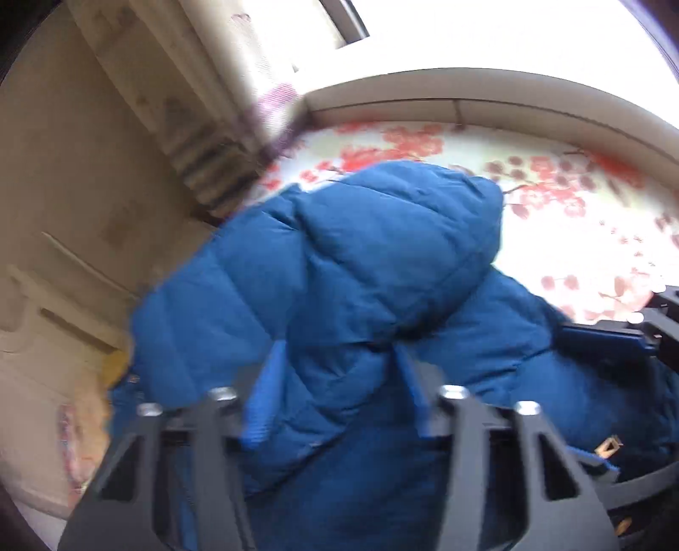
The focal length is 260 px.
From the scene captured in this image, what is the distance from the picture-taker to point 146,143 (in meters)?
0.659

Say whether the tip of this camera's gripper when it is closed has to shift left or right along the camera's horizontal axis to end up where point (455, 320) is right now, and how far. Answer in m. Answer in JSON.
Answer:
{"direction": "right", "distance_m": 0.055}

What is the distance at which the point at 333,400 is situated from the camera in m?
0.100

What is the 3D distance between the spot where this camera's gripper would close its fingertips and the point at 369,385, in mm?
33

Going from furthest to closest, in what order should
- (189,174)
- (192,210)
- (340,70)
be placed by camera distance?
(192,210), (189,174), (340,70)

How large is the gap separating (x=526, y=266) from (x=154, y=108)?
2.668 ft

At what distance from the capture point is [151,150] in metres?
0.685

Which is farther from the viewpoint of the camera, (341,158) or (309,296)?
(341,158)

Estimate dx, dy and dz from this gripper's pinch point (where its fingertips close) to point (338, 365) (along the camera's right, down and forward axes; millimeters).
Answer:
(1, 0, -28)

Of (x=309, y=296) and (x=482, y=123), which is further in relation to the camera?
(x=482, y=123)

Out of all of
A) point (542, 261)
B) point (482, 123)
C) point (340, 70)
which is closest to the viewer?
point (542, 261)

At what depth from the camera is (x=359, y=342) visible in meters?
0.100

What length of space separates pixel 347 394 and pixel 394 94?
34.2 cm

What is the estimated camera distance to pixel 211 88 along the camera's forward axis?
376 millimetres

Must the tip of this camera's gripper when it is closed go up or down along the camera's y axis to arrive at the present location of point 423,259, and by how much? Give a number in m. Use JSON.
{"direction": "up", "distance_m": 0.043}

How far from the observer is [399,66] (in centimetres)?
23.5

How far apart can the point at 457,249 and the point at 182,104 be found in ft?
2.387

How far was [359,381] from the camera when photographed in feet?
0.332

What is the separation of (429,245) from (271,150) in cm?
34.4

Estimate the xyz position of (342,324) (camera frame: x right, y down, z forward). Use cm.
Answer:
(0.2, 1.8, 10.3)

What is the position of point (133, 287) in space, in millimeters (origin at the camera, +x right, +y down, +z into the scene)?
(-779, 31, 780)

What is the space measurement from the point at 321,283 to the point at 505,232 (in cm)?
12.8

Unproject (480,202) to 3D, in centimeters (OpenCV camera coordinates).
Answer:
(6.9, -3.7, 11.1)

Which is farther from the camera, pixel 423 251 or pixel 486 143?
pixel 486 143

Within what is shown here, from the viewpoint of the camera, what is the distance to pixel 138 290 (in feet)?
2.495

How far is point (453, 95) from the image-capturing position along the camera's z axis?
0.225 meters

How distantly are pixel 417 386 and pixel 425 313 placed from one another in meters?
0.037
